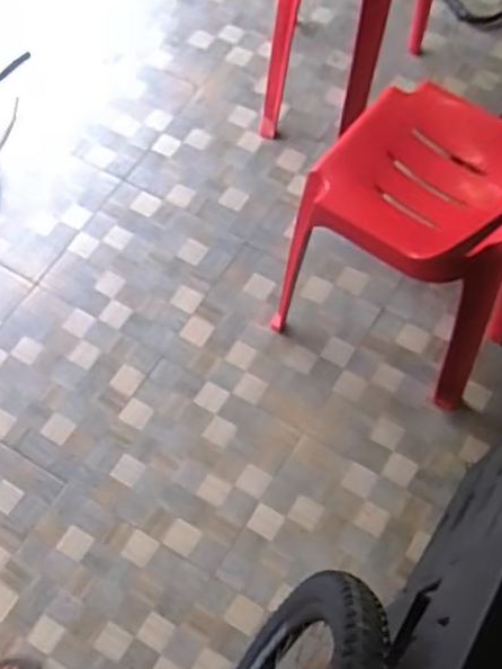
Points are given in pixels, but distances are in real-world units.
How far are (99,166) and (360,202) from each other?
0.827 meters

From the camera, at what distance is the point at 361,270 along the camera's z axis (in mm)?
1727

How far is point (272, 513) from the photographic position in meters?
1.372

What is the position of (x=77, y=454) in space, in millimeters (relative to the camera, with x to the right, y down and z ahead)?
(-409, 282, 1431)

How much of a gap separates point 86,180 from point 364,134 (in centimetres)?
81.4

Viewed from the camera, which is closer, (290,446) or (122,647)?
(122,647)

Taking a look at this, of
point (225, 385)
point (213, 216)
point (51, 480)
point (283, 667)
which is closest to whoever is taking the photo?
point (283, 667)

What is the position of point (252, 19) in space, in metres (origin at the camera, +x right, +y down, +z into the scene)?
(-0.012, -0.884, 2.163)

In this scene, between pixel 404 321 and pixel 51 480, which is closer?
pixel 51 480

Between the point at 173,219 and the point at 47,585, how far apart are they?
3.308 feet

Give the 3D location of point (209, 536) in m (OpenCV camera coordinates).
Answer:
(-0.091, 0.445, 1.330)

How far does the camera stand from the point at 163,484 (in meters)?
1.396

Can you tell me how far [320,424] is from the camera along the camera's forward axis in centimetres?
150.2

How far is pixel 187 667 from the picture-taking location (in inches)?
46.34

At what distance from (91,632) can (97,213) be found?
1098 millimetres

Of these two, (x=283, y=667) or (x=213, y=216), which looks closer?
(x=283, y=667)

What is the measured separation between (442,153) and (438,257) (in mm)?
287

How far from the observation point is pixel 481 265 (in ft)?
4.053

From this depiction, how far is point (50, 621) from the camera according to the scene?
1.216 m

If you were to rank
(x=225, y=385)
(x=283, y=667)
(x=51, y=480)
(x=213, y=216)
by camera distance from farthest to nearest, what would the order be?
(x=213, y=216) → (x=225, y=385) → (x=51, y=480) → (x=283, y=667)

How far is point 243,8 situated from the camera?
2189 mm

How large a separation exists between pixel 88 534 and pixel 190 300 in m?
0.649

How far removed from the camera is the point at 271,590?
1.270 metres
